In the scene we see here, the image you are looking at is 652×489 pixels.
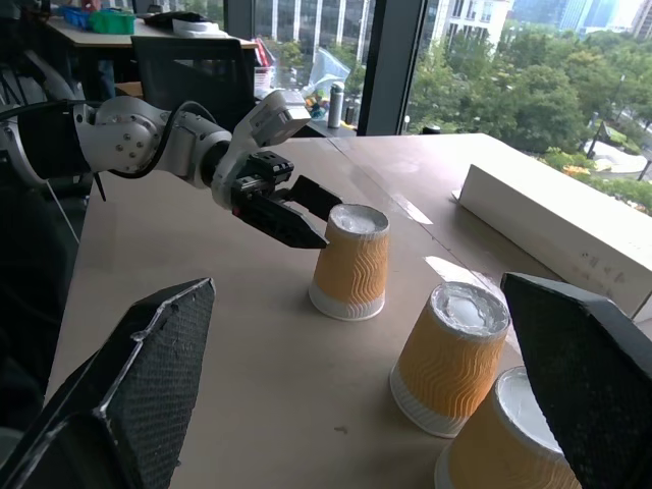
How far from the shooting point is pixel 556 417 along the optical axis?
0.078m

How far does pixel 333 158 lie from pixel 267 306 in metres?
0.376

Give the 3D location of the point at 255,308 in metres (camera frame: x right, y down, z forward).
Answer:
(-0.058, 0.056, 0.356)

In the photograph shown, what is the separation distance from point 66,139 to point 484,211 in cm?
47.4

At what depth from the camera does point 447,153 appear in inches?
28.59

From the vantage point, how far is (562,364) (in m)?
0.076

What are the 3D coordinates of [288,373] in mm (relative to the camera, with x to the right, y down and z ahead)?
(-24, 96, 302)

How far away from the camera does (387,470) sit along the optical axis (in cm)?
24.5

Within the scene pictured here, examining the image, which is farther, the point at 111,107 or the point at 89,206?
the point at 89,206

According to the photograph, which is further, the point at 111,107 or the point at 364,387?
the point at 111,107

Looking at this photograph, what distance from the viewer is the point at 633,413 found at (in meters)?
0.061

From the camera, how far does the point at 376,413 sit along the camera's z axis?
279 mm

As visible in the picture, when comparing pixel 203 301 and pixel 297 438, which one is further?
pixel 297 438

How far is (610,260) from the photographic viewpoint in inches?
15.29

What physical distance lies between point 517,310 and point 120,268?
0.373 meters

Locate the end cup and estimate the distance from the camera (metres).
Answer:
(509, 441), 0.189 metres

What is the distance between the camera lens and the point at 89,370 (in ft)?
0.203

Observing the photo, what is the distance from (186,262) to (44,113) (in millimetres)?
173
